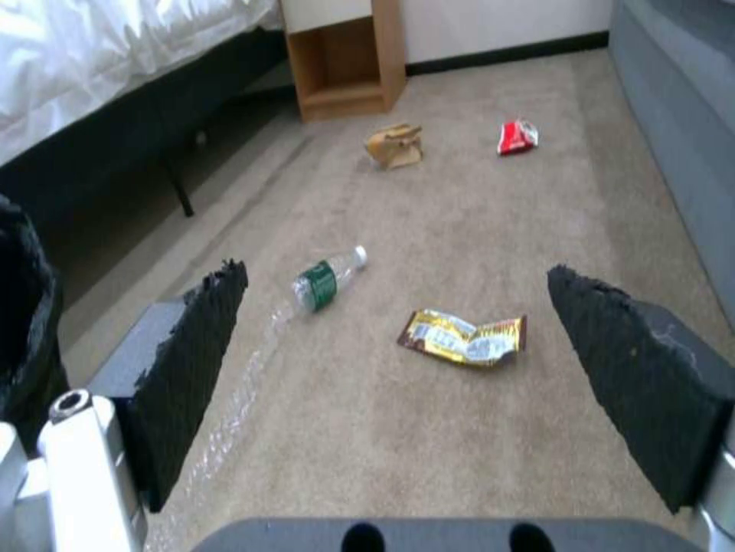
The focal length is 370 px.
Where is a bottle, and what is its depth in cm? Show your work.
Location: (315, 288)
Endpoints: (296, 301), (366, 254)
Span in the image = sqrt((366 - 296)**2 + (301 - 254)**2) = 84 px
Physical span ~ 17.3 cm
Depth = focal length * physical span / span in the image = 370 * 17.3 / 84 = 76.2 cm
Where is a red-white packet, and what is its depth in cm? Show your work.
Location: (519, 135)
Endpoints: (500, 139), (537, 132)
Span in the image = sqrt((537 - 500)**2 + (139 - 132)**2) = 38 px
Physical span ~ 10.5 cm
Depth = focal length * physical span / span in the image = 370 * 10.5 / 38 = 102.2 cm
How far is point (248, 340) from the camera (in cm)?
74.5
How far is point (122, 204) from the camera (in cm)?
143.9
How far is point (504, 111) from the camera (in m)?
1.283
